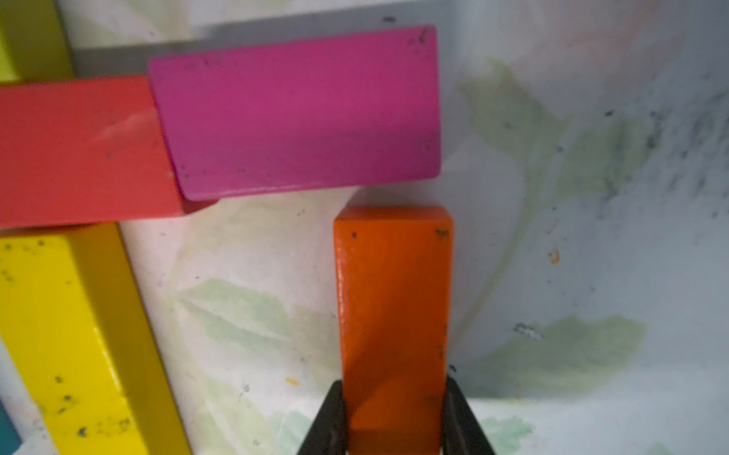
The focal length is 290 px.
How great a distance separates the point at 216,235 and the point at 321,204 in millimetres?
33

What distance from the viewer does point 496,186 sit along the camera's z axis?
7.7cm

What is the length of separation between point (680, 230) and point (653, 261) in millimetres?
10

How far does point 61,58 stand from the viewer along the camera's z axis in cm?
7.5

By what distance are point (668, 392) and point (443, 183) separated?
10.1 cm

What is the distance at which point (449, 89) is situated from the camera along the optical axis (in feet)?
0.23

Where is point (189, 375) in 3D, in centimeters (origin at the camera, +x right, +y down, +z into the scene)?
(-6.0, 4.7, 10.5)

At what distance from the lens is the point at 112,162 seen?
0.07 meters

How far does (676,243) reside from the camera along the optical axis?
7.7 cm

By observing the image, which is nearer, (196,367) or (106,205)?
(106,205)

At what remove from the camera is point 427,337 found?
71mm

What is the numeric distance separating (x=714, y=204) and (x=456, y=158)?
7.1cm

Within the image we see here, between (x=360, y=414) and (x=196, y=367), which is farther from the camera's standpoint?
(x=196, y=367)

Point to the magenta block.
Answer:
(299, 109)

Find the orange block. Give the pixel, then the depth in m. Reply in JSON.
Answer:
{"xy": [393, 298], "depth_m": 0.069}

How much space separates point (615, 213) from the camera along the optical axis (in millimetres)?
76

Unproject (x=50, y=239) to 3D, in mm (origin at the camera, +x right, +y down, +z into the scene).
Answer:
(-79, 3, 78)

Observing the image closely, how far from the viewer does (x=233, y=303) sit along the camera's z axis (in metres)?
0.10
